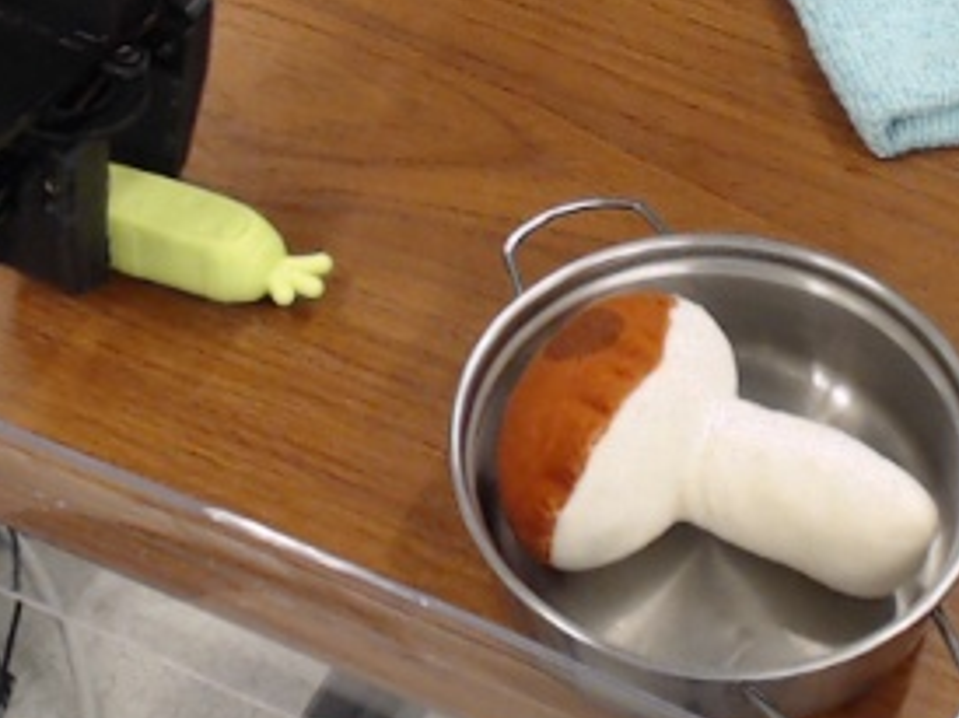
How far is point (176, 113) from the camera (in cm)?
46.8
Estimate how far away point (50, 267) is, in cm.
43.5
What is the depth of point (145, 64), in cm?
46.7
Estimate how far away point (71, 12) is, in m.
0.409
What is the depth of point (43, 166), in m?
0.411
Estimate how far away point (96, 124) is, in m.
0.480
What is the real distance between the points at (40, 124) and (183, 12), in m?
0.050
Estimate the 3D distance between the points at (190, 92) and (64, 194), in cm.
5.9
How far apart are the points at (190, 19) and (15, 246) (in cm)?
6.0
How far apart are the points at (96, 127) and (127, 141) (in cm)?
0.8
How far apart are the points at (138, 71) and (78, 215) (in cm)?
4.9
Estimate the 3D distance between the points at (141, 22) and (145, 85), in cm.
4.7
